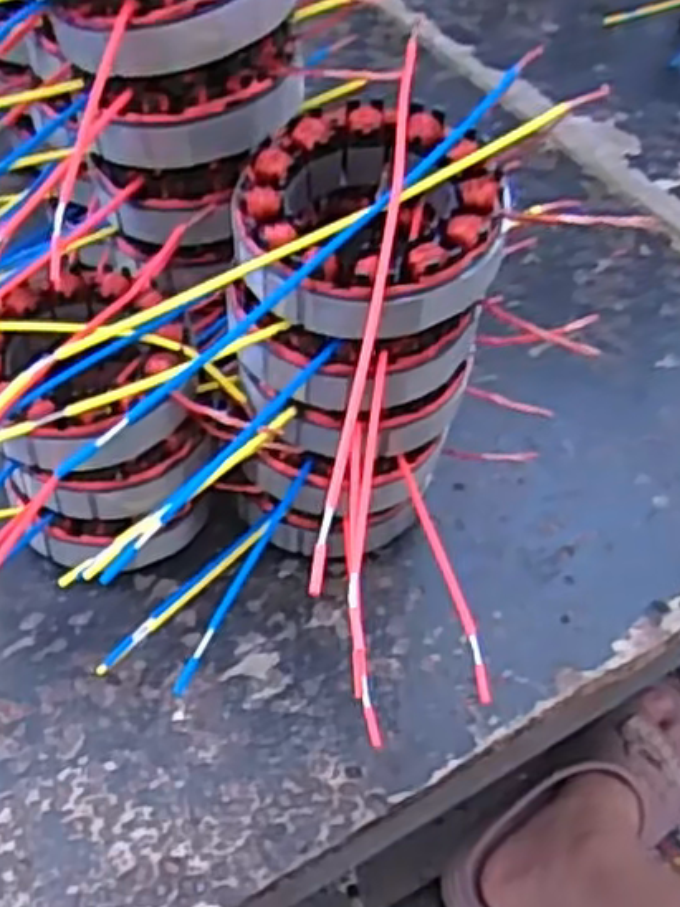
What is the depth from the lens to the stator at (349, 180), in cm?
34.6
